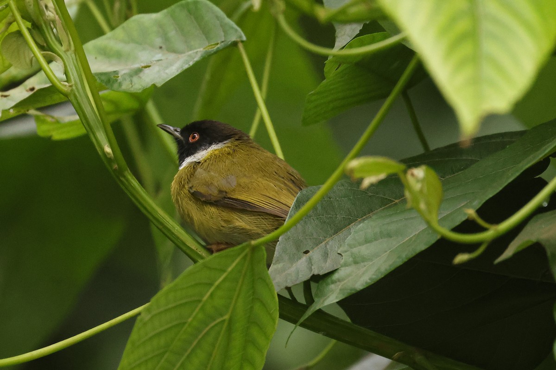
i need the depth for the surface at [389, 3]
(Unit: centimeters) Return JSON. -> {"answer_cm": 33.0}
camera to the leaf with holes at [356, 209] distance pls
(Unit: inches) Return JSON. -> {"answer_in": 20.2}
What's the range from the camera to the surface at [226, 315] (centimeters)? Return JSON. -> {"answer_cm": 46.4}
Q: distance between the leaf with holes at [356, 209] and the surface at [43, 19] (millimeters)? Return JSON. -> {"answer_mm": 204}
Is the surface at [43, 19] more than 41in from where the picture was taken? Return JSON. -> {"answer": false}
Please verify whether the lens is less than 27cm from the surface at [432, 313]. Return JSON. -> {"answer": false}
